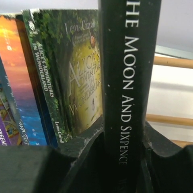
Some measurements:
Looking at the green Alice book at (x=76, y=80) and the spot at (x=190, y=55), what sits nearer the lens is the green Alice book at (x=76, y=80).
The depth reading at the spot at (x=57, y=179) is 1.8 inches.
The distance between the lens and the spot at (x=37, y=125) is 7.9 inches.
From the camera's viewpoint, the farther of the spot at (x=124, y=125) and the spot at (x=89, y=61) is the spot at (x=89, y=61).
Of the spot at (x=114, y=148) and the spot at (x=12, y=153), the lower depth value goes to the spot at (x=12, y=153).
